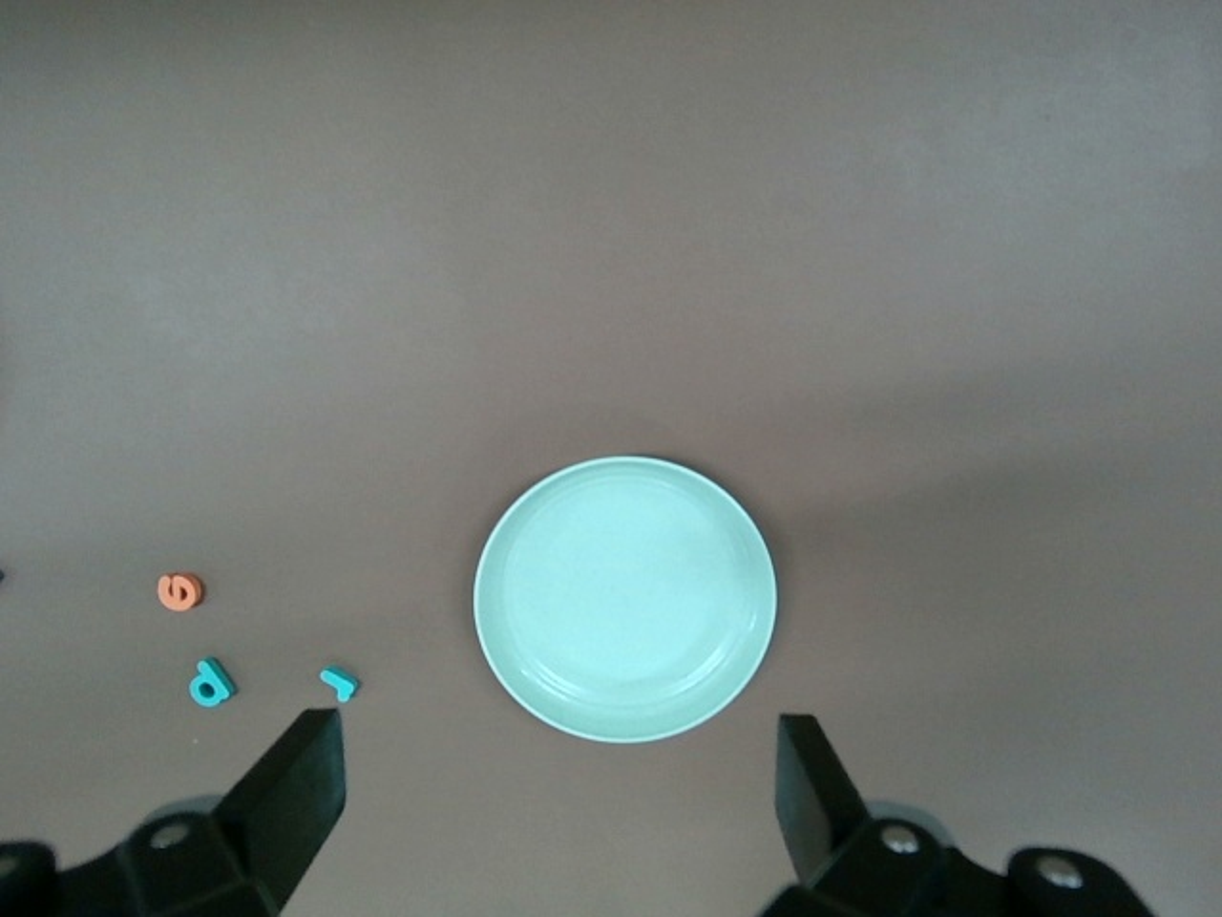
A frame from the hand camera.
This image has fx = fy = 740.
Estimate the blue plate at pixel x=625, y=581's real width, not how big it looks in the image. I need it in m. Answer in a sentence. From the image, the width of the blue plate at pixel x=625, y=581 is estimated at 0.199 m.
